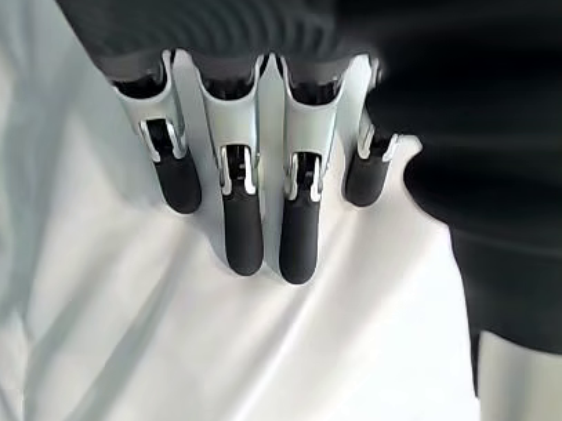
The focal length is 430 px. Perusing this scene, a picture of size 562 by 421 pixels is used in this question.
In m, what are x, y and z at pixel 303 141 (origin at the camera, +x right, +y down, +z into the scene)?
(0.006, -0.019, 0.129)

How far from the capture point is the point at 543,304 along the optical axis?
58 millimetres

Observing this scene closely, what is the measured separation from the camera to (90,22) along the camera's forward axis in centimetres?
7.3

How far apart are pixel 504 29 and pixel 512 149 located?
13 millimetres

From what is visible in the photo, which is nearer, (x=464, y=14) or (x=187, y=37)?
(x=464, y=14)

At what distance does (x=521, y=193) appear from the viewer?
0.054 m

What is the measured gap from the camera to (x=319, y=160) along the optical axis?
13.4cm

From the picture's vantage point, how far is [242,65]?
0.090 meters

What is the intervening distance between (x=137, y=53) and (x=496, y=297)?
0.071 metres

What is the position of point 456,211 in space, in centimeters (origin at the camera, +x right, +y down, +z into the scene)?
(2.5, 0.0, 6.1)

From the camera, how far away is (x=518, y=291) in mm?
60

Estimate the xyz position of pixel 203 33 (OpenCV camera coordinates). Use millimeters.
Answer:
(-11, -26, 71)

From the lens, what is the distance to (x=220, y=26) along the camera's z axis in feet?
0.227

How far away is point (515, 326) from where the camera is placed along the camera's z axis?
6.3cm

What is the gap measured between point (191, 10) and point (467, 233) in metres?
0.051

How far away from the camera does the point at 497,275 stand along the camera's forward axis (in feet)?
0.204

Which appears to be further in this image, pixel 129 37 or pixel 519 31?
pixel 129 37

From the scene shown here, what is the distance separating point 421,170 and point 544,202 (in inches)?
0.72

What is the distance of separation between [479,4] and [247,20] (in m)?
0.032

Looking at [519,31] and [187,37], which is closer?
[519,31]

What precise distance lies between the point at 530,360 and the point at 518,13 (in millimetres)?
49
